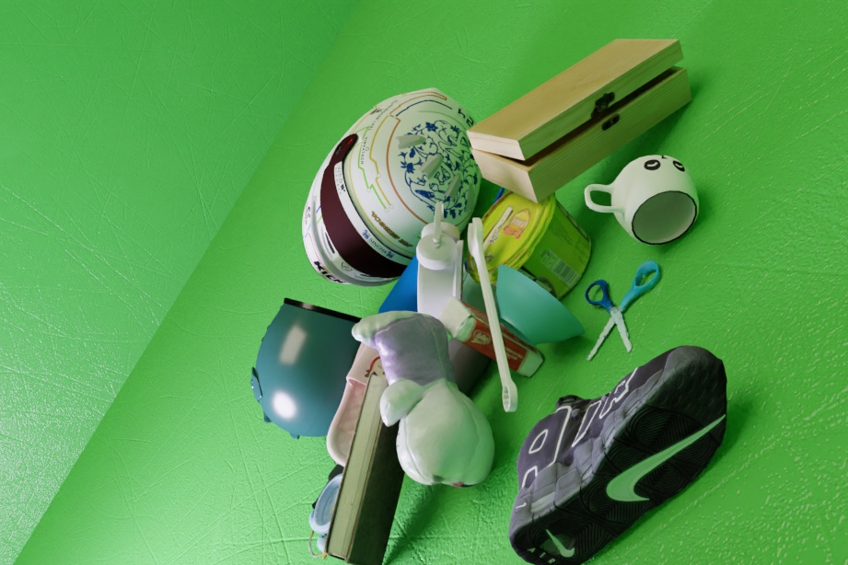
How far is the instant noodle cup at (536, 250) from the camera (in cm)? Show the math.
Edge pixels: (555, 196), (556, 297)
Real size across the line of sight ≈ 12.4 cm
Apparent size = sqrt((556 - 555)^2 + (297 - 196)^2) = 101 px
Focal length ≈ 840 px
Distance from the camera = focal length * real size / apparent size = 840 * 12.4 / 101 = 103.1 cm
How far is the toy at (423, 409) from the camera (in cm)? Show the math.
Edge pixels: (397, 311), (457, 486)
Real size across the line of sight ≈ 20.4 cm
Apparent size = sqrt((457 - 397)^2 + (486 - 311)^2) = 185 px
Distance from the camera = focal length * real size / apparent size = 840 * 20.4 / 185 = 92.6 cm
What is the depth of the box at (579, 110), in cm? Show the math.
Edge pixels: (482, 176), (682, 52)
Real size across the line of sight ≈ 28.4 cm
Apparent size = sqrt((682 - 482)^2 + (176 - 52)^2) = 235 px
Distance from the camera = focal length * real size / apparent size = 840 * 28.4 / 235 = 101.5 cm
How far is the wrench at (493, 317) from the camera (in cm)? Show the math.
Edge pixels: (471, 220), (512, 412)
Real size across the line of sight ≈ 21.6 cm
Apparent size = sqrt((512 - 471)^2 + (412 - 220)^2) = 196 px
Distance from the camera = focal length * real size / apparent size = 840 * 21.6 / 196 = 92.6 cm
